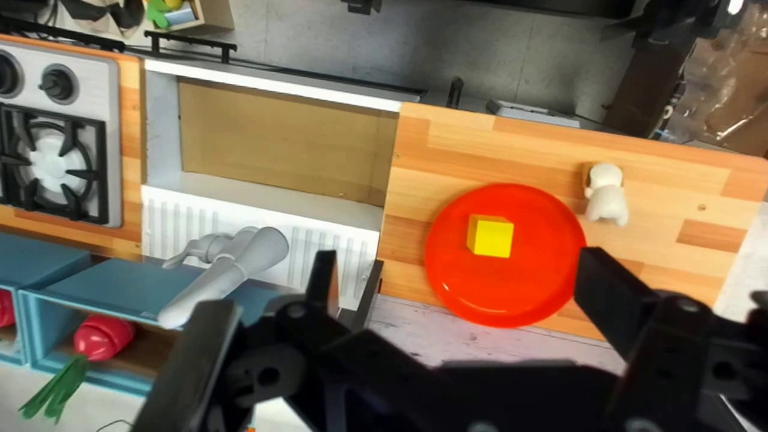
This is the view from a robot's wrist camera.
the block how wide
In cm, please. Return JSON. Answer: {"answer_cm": 5.1}
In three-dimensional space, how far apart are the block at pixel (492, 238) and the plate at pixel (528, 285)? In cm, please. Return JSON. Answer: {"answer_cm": 9.0}
